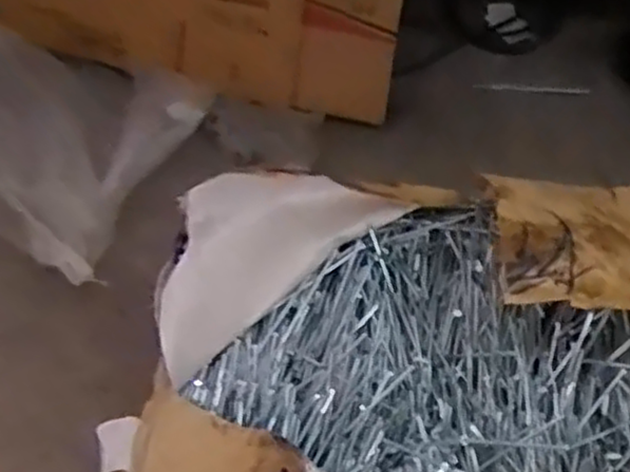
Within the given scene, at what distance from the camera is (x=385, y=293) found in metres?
0.881

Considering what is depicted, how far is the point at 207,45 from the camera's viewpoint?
1122mm

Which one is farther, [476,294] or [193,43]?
[193,43]

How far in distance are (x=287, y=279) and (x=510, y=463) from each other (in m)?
0.308

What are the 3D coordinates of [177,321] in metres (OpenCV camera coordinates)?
(-0.143, 0.092, 0.844)

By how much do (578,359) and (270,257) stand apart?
34.2cm

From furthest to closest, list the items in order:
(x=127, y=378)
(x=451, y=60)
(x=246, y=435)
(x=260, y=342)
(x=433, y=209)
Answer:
(x=451, y=60) → (x=127, y=378) → (x=433, y=209) → (x=260, y=342) → (x=246, y=435)

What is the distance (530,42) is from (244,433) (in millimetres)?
855

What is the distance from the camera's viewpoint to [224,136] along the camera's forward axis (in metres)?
1.126

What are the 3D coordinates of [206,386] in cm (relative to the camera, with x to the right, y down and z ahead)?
(-11.2, 15.9, 82.3)

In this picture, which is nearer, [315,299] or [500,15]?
[315,299]

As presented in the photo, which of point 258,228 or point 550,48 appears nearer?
point 258,228

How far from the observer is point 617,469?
0.709 metres

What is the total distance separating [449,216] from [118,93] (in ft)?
1.644

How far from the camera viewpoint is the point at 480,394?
771mm

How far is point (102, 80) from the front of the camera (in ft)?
3.862

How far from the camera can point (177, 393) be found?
0.845 meters

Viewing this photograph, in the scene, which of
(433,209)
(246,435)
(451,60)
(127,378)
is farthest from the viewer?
(451,60)

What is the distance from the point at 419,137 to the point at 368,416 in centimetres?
52.5

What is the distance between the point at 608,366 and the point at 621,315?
0.063 meters

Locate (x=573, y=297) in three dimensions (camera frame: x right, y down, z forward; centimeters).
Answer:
(24.4, 5.8, 70.3)

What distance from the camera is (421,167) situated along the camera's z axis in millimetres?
1139

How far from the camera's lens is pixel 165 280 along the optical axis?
0.818 meters
